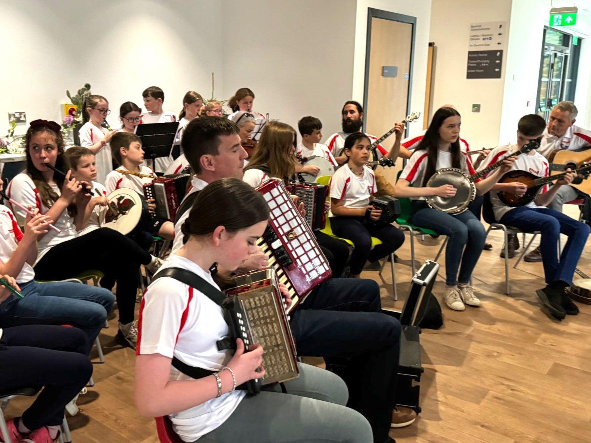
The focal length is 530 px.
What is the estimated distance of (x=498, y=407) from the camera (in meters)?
2.56

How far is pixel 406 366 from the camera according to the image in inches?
90.7

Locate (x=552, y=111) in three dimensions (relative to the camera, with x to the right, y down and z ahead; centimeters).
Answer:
(224, -96, 483)

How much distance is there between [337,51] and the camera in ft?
19.8

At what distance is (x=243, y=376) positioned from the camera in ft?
4.35

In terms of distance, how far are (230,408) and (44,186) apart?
189 centimetres

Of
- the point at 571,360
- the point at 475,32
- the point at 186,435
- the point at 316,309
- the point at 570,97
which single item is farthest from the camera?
the point at 570,97

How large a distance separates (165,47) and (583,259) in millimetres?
5039

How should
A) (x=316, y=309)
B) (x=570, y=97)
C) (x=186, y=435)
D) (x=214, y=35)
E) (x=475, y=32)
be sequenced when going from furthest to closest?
1. (x=570, y=97)
2. (x=475, y=32)
3. (x=214, y=35)
4. (x=316, y=309)
5. (x=186, y=435)

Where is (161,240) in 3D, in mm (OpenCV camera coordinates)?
(-893, 124, 3494)

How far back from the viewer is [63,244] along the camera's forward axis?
2676 millimetres

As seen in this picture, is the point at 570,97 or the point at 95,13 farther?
the point at 570,97

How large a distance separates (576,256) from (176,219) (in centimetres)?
304

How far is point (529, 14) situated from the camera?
29.6ft

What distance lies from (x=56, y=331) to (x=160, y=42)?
508cm

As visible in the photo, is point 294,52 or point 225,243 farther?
point 294,52

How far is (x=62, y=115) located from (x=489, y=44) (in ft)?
21.5

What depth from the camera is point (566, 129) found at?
4.76 m

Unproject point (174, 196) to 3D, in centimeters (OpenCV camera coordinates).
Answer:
(-70, -15, 305)

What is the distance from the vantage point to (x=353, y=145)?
3621mm

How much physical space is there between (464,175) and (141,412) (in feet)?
10.0

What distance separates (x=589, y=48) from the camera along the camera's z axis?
1326 cm

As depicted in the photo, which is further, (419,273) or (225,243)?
(419,273)
